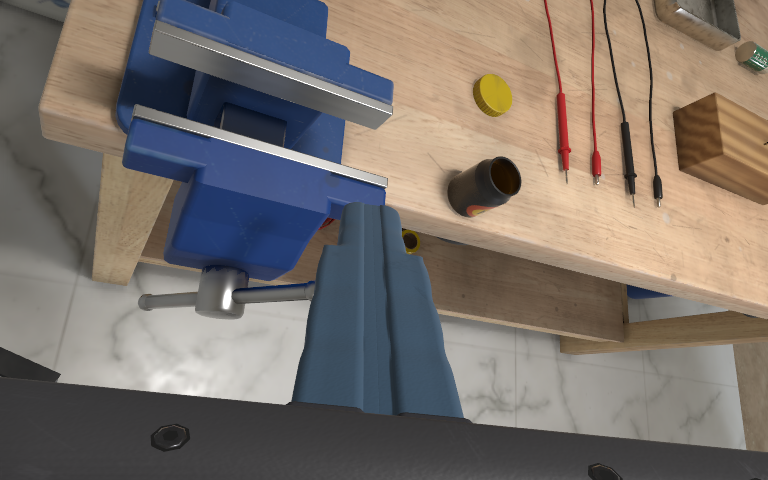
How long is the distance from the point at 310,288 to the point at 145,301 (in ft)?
0.482

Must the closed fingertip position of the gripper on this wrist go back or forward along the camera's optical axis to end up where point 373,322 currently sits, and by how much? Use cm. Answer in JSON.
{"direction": "back", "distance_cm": 8.5}

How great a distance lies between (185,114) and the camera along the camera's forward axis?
1.266ft

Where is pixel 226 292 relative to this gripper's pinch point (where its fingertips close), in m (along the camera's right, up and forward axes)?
(-0.089, -0.035, 0.115)

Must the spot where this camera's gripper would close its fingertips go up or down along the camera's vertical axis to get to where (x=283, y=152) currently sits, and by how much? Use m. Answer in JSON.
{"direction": "up", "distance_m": 0.045}

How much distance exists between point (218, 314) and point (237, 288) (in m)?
0.019

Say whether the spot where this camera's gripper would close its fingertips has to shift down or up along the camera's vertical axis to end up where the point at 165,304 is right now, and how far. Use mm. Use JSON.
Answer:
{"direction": "down", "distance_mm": 46}

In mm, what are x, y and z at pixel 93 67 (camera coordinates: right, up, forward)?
(-206, 122, 376)

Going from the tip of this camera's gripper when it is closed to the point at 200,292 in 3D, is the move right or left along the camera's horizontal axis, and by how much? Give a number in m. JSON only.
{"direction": "left", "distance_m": 0.106}

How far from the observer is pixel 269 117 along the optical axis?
364mm

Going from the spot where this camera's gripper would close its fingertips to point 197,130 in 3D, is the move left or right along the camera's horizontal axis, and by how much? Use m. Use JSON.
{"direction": "left", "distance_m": 0.089}

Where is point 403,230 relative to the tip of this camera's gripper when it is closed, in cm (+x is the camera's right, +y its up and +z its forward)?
(5.2, 1.9, 103.4)

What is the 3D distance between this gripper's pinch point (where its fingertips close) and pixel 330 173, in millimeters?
105

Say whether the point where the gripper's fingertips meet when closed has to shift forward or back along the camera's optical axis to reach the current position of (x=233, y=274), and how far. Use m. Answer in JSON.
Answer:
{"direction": "forward", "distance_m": 0.120}

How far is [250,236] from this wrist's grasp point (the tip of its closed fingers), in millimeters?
123

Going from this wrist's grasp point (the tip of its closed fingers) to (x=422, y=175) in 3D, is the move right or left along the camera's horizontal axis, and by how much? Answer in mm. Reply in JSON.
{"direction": "right", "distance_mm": 42}

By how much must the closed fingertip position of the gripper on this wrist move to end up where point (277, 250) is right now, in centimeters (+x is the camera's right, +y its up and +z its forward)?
(-5.8, -0.9, 11.3)

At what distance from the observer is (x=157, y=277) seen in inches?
46.82

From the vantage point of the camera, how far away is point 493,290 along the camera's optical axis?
4.364ft

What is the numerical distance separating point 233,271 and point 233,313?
0.026 meters
